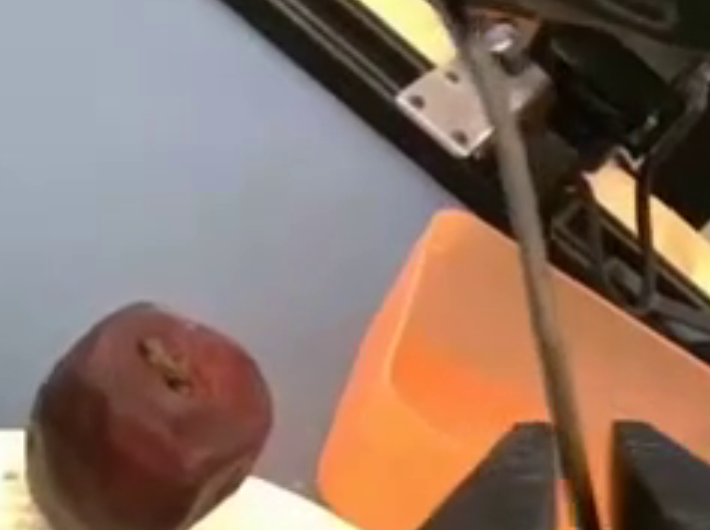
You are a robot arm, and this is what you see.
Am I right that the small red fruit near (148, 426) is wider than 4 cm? Yes
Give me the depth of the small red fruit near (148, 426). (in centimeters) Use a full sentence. The camera is separated from the small red fruit near (148, 426) by 24.7 cm.
